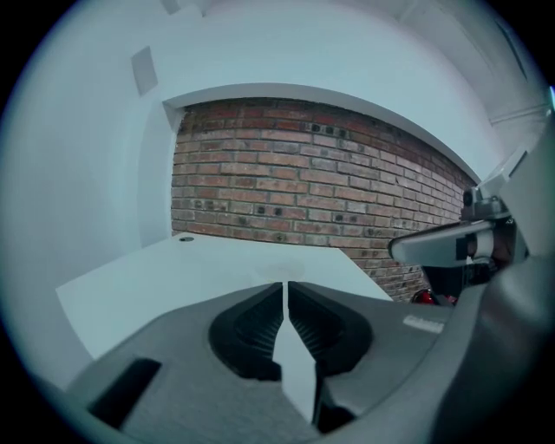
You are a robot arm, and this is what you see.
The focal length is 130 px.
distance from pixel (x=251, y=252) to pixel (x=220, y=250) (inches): 4.6
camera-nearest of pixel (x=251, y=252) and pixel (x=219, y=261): pixel (x=219, y=261)
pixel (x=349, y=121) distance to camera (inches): 20.0
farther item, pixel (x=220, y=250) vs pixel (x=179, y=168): pixel (x=179, y=168)
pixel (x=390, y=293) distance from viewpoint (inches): 25.9
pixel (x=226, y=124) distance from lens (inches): 20.4
